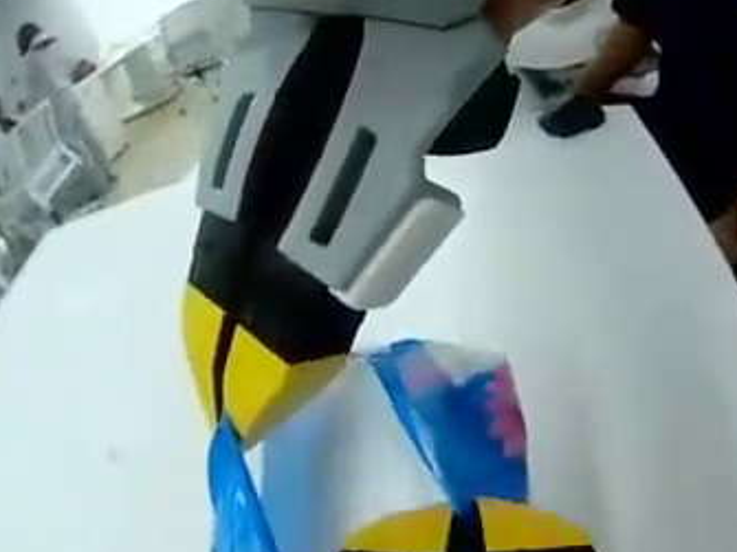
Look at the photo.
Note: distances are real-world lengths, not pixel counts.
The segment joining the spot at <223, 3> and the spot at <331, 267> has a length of 4.26 m.
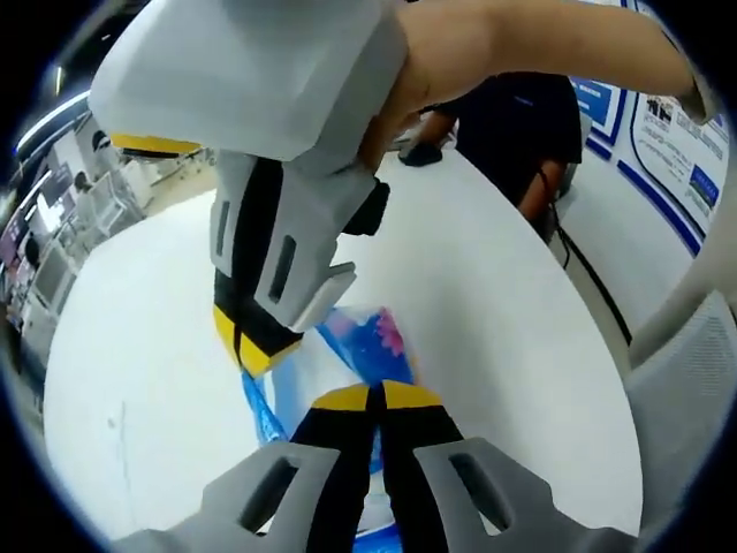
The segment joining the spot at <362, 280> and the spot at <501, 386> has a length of 0.16 m.
